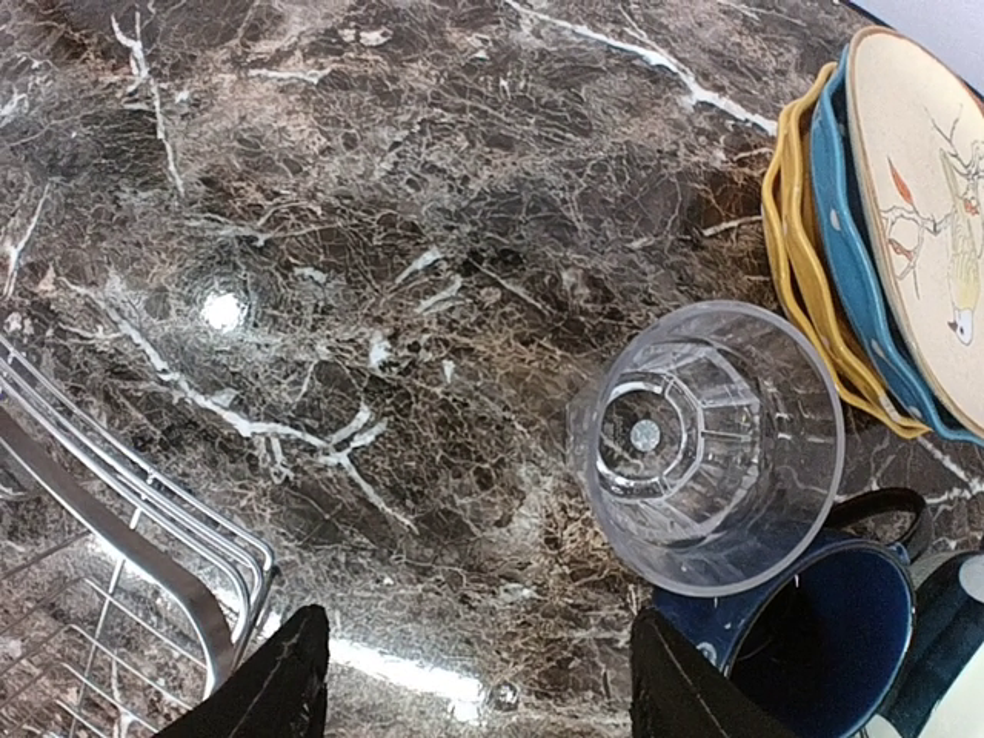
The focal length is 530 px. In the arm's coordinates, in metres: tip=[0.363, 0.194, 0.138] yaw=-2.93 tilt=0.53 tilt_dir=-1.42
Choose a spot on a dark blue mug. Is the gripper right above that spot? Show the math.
Dark blue mug: pixel (835, 598)
Going straight down, the gripper lands at: (470, 517)
Gap right in the picture ~ 0.147 m
Gap up in the picture ~ -0.036 m
Picture right, in the arm's axes = (cos(yaw), sin(yaw)) = (cos(-2.93), sin(-2.93)) = (-0.978, -0.210)
Picture up, in the arm's axes = (-sin(yaw), cos(yaw)) = (0.210, -0.978)
Move = gap right * picture right + gap up * picture up = 0.147 * (-0.978, -0.210) + (-0.036) * (0.210, -0.978) = (-0.151, 0.004) m
Target = tip + move = (0.363, 0.194) + (-0.151, 0.004) = (0.212, 0.198) m
Distance to move = sqrt((-0.151)**2 + 0.004**2) = 0.151 m
Lined up (within 0.02 m)? 0.151 >= 0.02, so no
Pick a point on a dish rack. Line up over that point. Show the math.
Dish rack: pixel (134, 591)
Going straight down, the gripper lands at: (470, 517)
Gap right in the picture ~ -0.172 m
Gap up in the picture ~ -0.048 m
Picture right, in the arm's axes = (cos(yaw), sin(yaw)) = (cos(-2.93), sin(-2.93)) = (-0.978, -0.210)
Picture up, in the arm's axes = (-sin(yaw), cos(yaw)) = (0.210, -0.978)
Move = gap right * picture right + gap up * picture up = -0.172 * (-0.978, -0.210) + (-0.048) * (0.210, -0.978) = (0.158, 0.083) m
Target = tip + move = (0.363, 0.194) + (0.158, 0.083) = (0.521, 0.277) m
Distance to move = sqrt(0.158**2 + 0.083**2) = 0.178 m
Lined up already (within 0.02 m)? 0.178 >= 0.02, so no
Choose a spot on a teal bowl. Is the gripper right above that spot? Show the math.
Teal bowl: pixel (832, 162)
Going straight down, the gripper lands at: (470, 517)
Gap right in the picture ~ 0.129 m
Gap up in the picture ~ 0.131 m
Picture right, in the arm's axes = (cos(yaw), sin(yaw)) = (cos(-2.93), sin(-2.93)) = (-0.978, -0.210)
Picture up, in the arm's axes = (-sin(yaw), cos(yaw)) = (0.210, -0.978)
Move = gap right * picture right + gap up * picture up = 0.129 * (-0.978, -0.210) + 0.131 * (0.210, -0.978) = (-0.099, -0.155) m
Target = tip + move = (0.363, 0.194) + (-0.099, -0.155) = (0.264, 0.039) m
Distance to move = sqrt((-0.099)**2 + (-0.155)**2) = 0.184 m
Lined up (within 0.02 m)? 0.184 >= 0.02, so no
